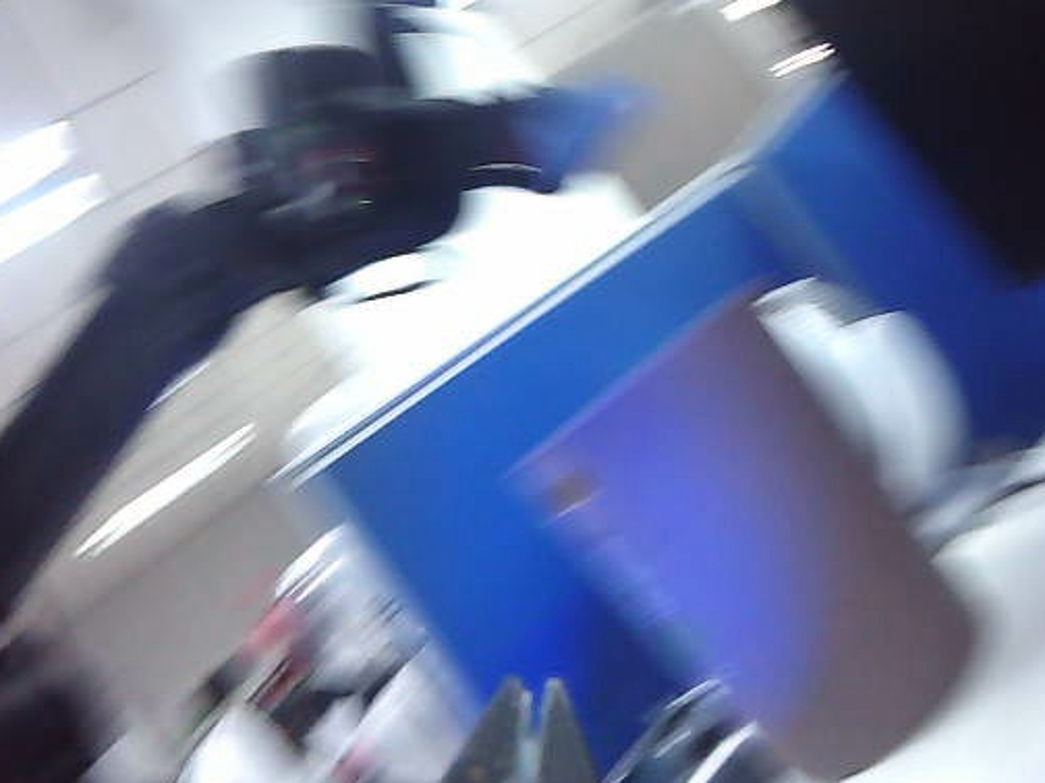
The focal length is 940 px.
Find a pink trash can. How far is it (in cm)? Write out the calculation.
Location: (753, 539)
Edge pixels: (624, 379), (907, 737)
Span in pixels = √((907 - 624)² + (737 - 379)²) = 456 px
Actual span ≈ 25.1 cm
Depth = focal length × actual span / span in pixels = 940 × 25.1 / 456 = 51.7 cm
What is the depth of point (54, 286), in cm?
311.6
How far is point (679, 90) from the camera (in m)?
2.268
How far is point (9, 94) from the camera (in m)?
2.341
